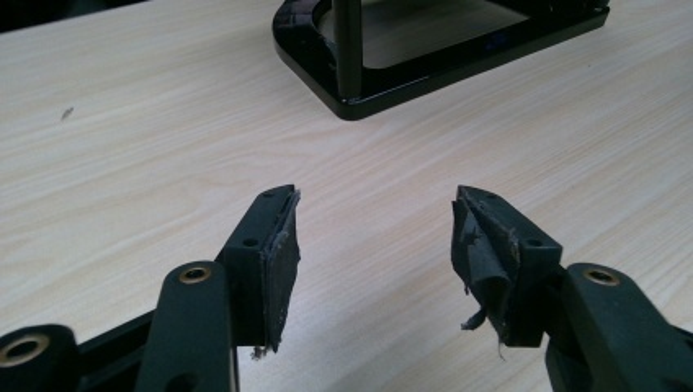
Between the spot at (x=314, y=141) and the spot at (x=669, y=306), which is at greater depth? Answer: The spot at (x=314, y=141).
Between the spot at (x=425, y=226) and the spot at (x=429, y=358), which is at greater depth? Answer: The spot at (x=425, y=226).
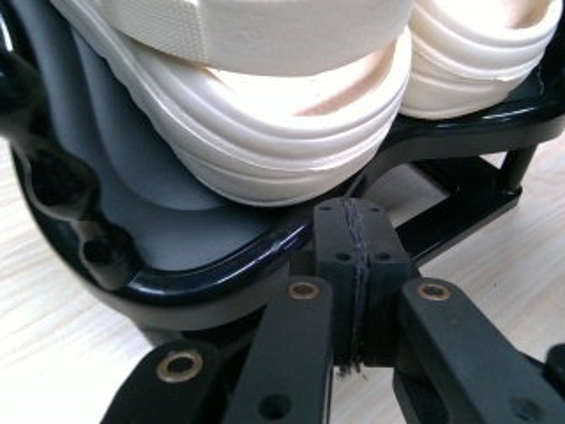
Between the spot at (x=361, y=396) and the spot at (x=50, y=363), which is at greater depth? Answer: The spot at (x=50, y=363).
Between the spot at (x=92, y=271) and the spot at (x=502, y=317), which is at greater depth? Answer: The spot at (x=502, y=317).
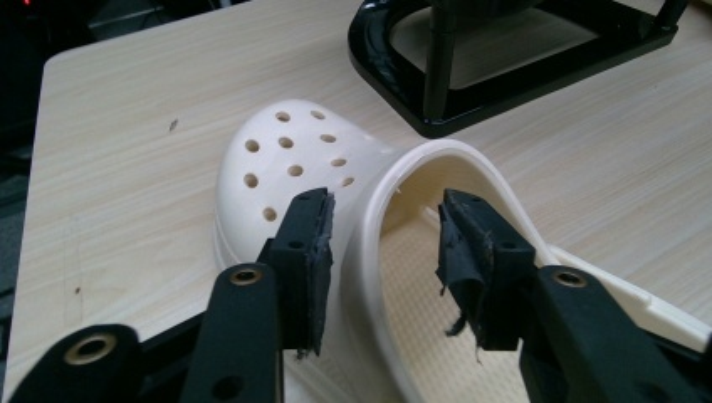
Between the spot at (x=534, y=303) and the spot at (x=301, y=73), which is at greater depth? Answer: The spot at (x=301, y=73).
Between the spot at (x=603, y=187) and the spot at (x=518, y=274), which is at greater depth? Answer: The spot at (x=603, y=187).
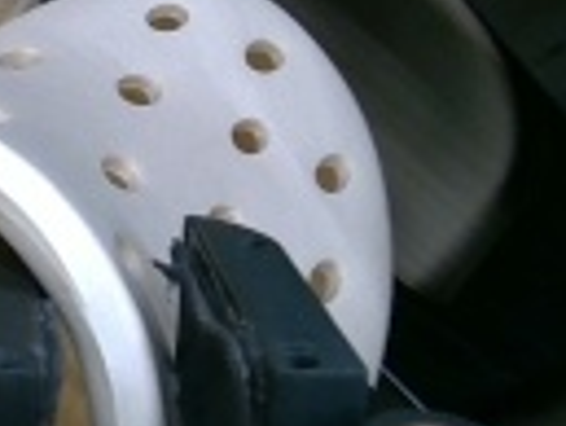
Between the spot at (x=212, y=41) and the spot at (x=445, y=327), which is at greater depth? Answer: The spot at (x=445, y=327).
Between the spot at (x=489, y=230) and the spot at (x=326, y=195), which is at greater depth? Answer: The spot at (x=489, y=230).
